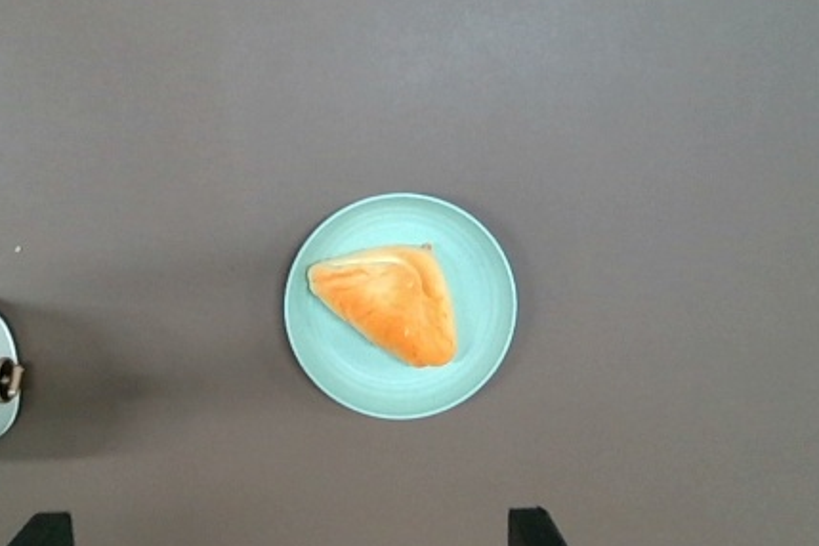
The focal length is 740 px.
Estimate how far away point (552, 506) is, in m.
0.691
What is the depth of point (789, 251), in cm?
65.1
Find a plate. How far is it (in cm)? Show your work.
Location: (483, 346)
Endpoints: (283, 306), (516, 306)
Span in pixels = 516 - 283 = 233 px
Actual span ≈ 20.4 cm
Distance = focal length × actual span / span in pixels = 740 × 20.4 / 233 = 64.8 cm
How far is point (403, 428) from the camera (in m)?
0.680
